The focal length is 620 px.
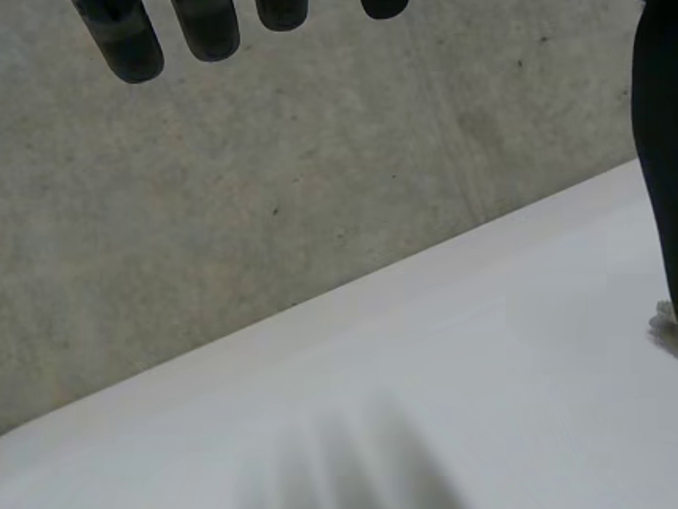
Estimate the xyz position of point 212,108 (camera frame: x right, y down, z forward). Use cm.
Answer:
(-12.2, -14.3, 62.2)

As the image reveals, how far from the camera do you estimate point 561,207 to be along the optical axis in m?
0.595

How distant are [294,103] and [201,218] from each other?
0.479 ft

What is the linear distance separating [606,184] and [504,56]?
0.170 meters

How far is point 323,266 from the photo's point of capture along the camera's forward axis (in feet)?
2.040

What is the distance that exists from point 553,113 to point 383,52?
190 mm

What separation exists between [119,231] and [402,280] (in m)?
0.273

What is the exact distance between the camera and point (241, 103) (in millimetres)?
623

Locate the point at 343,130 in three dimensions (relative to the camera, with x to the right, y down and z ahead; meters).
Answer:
(0.006, -0.125, 0.627)

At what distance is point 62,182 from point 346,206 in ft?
0.882

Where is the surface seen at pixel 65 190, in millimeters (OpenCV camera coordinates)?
(-256, -61, 614)

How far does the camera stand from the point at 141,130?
0.618 meters

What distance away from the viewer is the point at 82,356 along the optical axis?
0.610m

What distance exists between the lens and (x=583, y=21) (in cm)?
63.9

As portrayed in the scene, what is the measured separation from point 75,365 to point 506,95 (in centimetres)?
50.2

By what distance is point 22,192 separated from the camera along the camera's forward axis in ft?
2.007

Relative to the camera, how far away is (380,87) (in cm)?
62.9

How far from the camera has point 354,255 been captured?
624 millimetres
